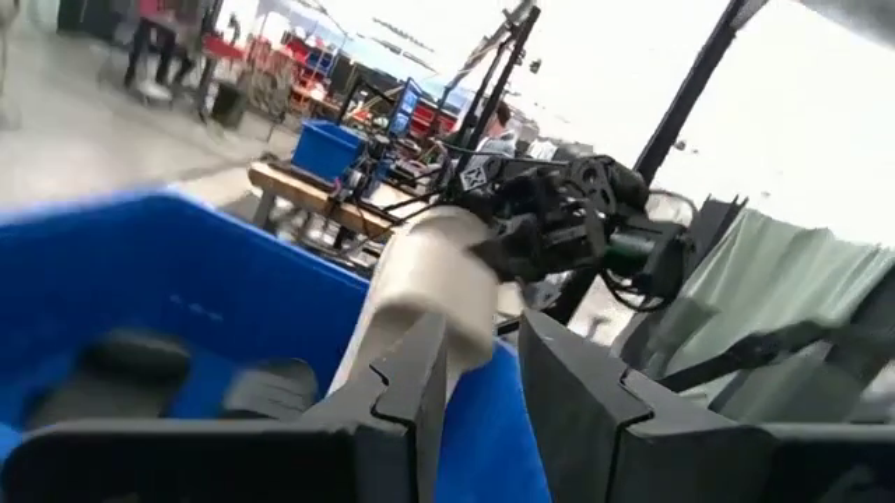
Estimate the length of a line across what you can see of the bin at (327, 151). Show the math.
Real span ≈ 27.0 cm
Edge pixels: (300, 141), (354, 160)
Span in pixels = sqrt((354 - 300)^2 + (160 - 141)^2) = 57 px
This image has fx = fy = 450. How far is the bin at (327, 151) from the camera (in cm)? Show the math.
Depth = focal length * real span / span in pixels = 450 * 27.0 / 57 = 213.2 cm
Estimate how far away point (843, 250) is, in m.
2.30
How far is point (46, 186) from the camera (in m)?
2.50
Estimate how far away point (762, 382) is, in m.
1.96
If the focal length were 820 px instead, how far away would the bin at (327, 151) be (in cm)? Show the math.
Depth = focal length * real span / span in pixels = 820 * 27.0 / 57 = 388.4 cm
